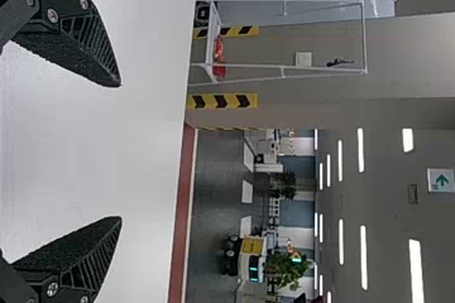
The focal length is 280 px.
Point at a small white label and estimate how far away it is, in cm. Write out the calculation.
Pixel: (441, 179)
Edges: (442, 169), (442, 191)
Size in the image = 191 - 169 = 22 px
Actual size ≈ 20.9 cm
Distance = focal length × actual size / size in the image = 280 × 20.9 / 22 = 266.0 cm
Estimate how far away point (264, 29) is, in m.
2.338
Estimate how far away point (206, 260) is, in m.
3.745
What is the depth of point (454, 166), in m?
2.744
